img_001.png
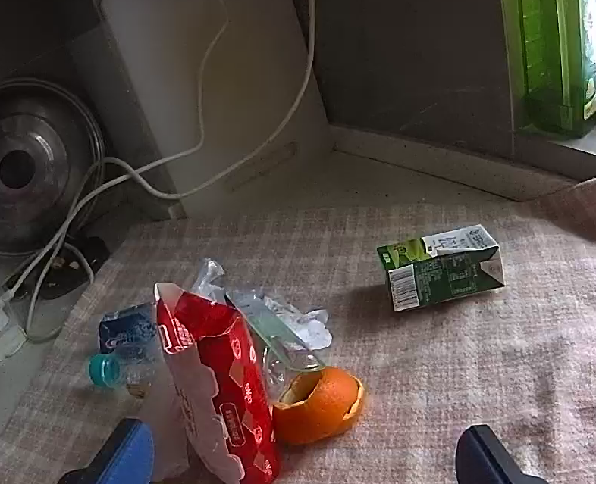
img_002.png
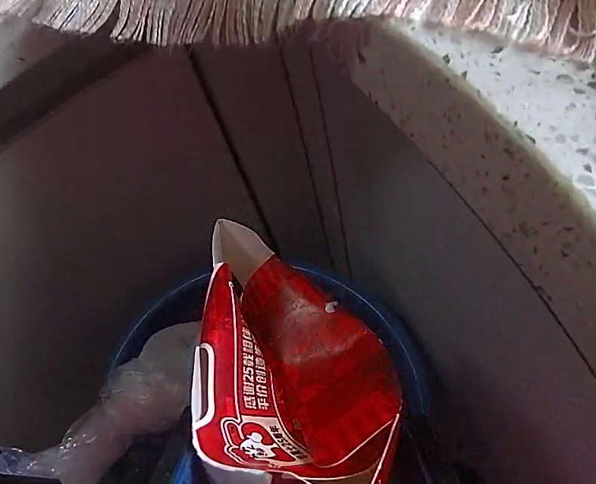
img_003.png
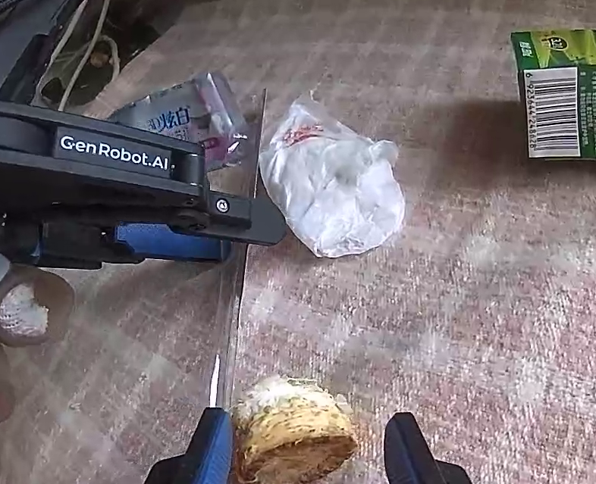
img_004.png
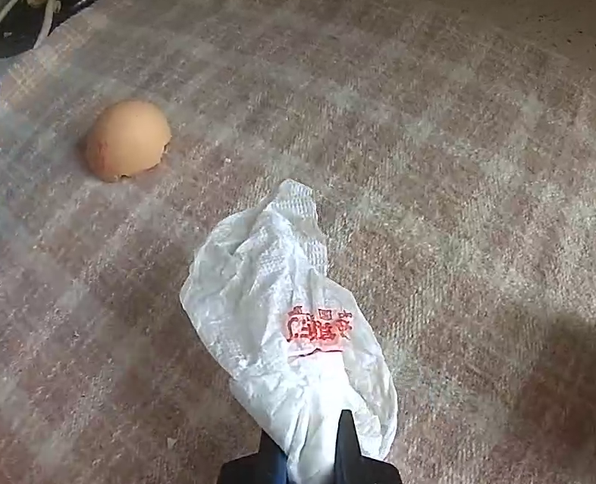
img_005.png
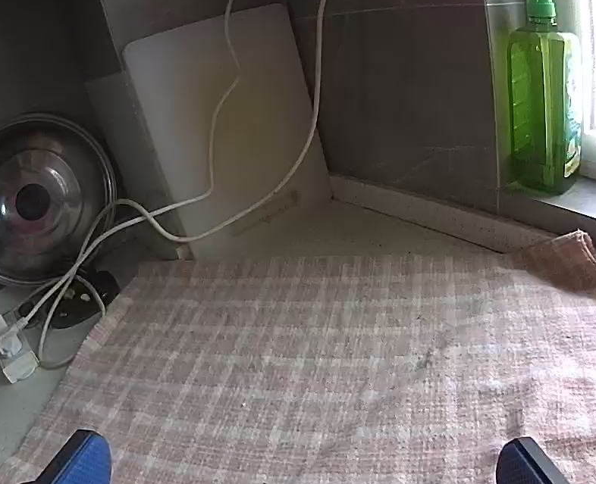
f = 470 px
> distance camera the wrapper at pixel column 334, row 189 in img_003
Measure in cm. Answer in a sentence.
That's 20.5 centimetres.
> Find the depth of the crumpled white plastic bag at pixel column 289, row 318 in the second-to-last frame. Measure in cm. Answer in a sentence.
It's roughly 11.1 centimetres from the lens.
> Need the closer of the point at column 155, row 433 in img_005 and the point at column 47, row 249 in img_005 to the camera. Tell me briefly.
The point at column 155, row 433 in img_005.
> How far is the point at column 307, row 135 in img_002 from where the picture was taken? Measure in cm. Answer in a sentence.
It's 33.1 centimetres away.
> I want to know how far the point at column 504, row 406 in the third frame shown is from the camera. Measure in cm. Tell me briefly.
Depth: 13.0 centimetres.
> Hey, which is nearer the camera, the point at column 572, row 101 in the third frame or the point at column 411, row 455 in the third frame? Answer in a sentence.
Pretty sure it's the point at column 411, row 455 in the third frame.
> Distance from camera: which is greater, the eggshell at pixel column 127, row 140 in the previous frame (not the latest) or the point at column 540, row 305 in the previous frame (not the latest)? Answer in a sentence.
The eggshell at pixel column 127, row 140 in the previous frame (not the latest) is deeper.
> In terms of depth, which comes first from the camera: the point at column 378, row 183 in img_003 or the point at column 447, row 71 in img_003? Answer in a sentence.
The closer one is the point at column 378, row 183 in img_003.
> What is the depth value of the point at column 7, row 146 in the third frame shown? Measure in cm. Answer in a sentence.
The point at column 7, row 146 in the third frame shown sits about 10.0 centimetres away.
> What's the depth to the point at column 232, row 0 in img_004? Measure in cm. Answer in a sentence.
The depth is 27.5 centimetres.
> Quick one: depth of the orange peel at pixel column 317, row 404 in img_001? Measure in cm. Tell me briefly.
29.1 centimetres or so.
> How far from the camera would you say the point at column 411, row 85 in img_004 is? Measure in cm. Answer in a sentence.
Its depth is about 21.3 centimetres.
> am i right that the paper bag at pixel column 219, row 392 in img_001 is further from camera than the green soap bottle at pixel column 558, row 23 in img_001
Nope.
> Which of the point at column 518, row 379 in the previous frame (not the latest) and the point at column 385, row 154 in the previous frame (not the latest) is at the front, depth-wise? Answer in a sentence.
The point at column 518, row 379 in the previous frame (not the latest) is closest.
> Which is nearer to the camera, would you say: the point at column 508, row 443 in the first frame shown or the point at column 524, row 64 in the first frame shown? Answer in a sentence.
The point at column 508, row 443 in the first frame shown is closest.
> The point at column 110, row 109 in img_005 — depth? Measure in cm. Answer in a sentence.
It's about 68.3 centimetres away.
